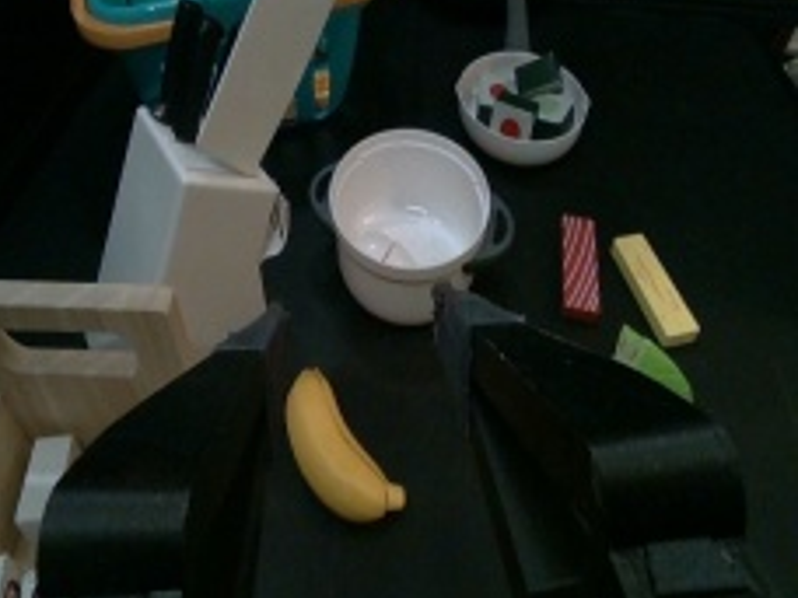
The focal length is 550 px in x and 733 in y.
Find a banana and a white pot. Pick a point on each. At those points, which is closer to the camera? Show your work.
Banana: at (337, 470), depth ≈ 30.6 cm
White pot: at (411, 211), depth ≈ 43.1 cm
Depths: 30.6 < 43.1
Closer to the camera: banana
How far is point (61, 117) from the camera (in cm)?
53.3
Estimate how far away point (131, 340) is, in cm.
25.7
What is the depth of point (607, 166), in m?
0.474
